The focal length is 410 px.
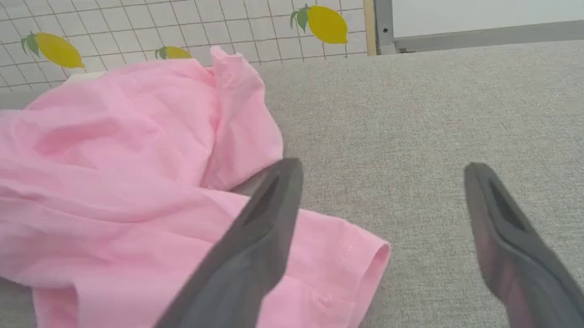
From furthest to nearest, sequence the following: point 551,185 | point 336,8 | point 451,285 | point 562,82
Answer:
1. point 336,8
2. point 562,82
3. point 551,185
4. point 451,285

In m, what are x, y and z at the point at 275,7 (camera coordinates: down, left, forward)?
(-0.329, 0.036, 0.861)

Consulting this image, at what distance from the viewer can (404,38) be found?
3.461ft

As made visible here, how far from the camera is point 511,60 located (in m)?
0.337

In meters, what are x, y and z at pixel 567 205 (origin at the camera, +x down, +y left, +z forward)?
(0.024, -0.149, 0.203)

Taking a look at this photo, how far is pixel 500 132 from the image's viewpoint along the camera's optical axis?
0.258 meters

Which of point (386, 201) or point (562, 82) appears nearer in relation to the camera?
point (386, 201)

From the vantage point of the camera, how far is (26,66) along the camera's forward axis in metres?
1.027

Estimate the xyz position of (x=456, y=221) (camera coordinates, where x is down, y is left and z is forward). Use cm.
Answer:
(3.1, -8.7, 21.0)

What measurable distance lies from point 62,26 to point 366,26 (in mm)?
652

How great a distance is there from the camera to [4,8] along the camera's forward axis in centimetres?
93.4

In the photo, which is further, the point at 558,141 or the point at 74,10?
the point at 74,10

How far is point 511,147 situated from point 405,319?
0.137 m

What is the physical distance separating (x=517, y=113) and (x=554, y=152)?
0.156 ft

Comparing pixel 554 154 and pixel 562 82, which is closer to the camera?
pixel 554 154

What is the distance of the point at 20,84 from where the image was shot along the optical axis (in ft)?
3.446

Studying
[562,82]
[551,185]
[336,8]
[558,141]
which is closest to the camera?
[551,185]

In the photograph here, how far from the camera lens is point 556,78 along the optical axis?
11.77 inches

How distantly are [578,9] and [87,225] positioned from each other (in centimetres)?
118.8

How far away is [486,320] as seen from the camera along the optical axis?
6.66 inches

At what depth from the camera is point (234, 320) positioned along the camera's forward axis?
0.073m

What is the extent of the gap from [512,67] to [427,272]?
229 millimetres

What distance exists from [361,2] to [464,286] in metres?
0.757
